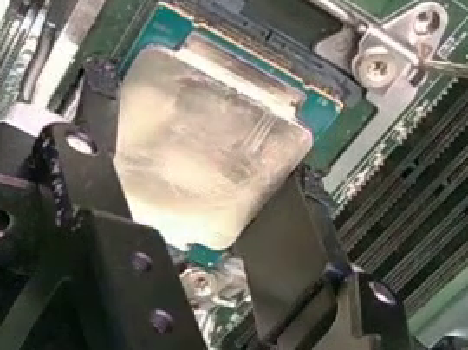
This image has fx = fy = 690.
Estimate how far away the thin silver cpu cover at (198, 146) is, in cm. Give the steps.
Actual size ~ 3.9 cm
Opposite edges: (119, 102), (273, 189)
Size in pixels = sqrt((273 - 119)**2 + (189 - 102)**2) = 177 px
Distance from the camera = focal length * actual size / size in pixels = 690 * 3.9 / 177 = 15.2 cm
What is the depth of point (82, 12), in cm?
14.3
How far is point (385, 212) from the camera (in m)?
0.17
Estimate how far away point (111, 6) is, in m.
0.14
